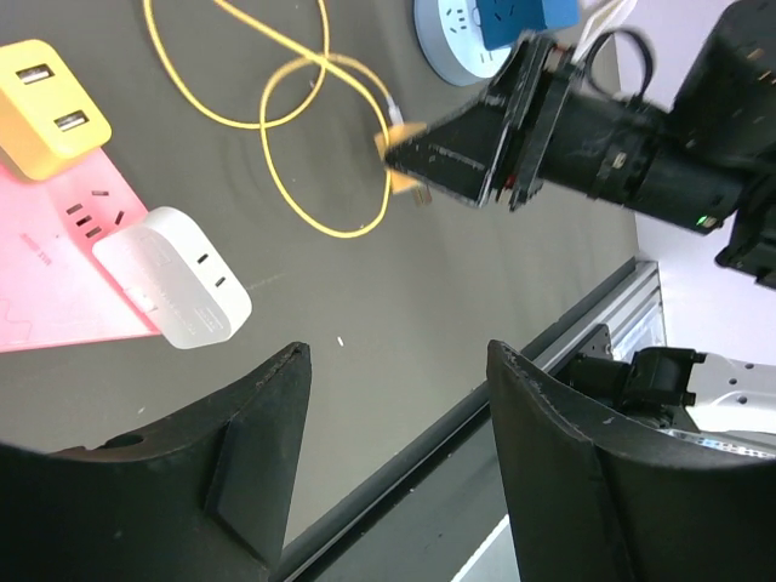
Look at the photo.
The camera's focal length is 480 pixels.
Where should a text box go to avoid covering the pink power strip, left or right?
right
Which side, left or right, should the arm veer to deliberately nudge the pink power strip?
left
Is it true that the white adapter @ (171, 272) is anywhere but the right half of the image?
yes
